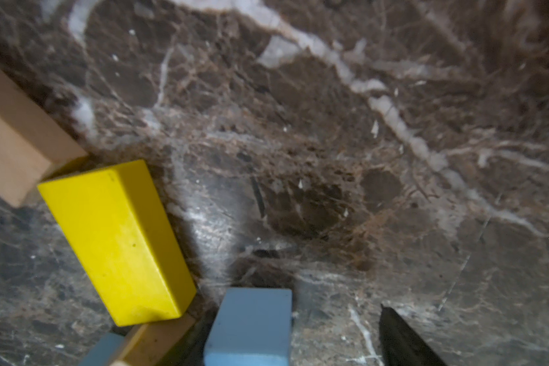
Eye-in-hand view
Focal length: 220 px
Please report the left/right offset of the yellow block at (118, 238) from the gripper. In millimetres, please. left by 66
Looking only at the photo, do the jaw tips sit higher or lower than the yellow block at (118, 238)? lower
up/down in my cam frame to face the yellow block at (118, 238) up
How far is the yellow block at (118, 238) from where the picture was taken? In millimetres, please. 79
